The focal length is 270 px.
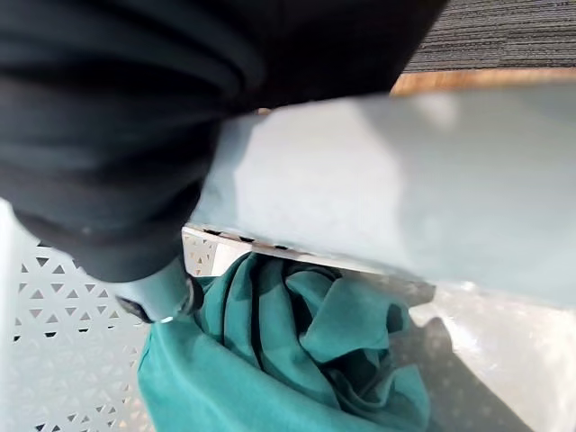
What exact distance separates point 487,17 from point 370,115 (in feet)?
2.304

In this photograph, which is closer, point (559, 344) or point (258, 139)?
point (258, 139)

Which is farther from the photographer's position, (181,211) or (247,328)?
(247,328)

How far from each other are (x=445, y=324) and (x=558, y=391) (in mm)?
72

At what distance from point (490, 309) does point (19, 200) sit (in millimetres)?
224

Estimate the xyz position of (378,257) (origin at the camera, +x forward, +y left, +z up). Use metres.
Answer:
(0.064, -0.023, -0.008)

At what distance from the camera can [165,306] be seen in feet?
0.292

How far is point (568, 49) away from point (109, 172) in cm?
70.8

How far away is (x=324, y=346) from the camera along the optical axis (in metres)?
0.116

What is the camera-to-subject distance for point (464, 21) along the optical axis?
0.535m

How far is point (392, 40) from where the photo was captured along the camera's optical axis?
0.072 meters

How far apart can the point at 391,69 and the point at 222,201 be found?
62mm

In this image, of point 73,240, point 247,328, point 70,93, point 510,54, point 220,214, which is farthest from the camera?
point 510,54

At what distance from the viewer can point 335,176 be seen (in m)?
0.060

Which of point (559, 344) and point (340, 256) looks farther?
point (559, 344)

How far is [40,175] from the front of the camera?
4.4 cm

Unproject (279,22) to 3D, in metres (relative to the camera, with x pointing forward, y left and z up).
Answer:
(0.053, 0.000, 0.040)

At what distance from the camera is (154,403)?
14.7 centimetres

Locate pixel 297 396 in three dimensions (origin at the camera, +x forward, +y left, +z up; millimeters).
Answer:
(111, -7, -69)

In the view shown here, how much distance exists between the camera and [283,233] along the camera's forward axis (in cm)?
7.7

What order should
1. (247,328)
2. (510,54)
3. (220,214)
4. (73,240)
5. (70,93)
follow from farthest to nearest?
(510,54)
(247,328)
(220,214)
(73,240)
(70,93)

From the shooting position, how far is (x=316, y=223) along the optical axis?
2.67 inches

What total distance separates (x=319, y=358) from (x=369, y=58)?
0.366 ft
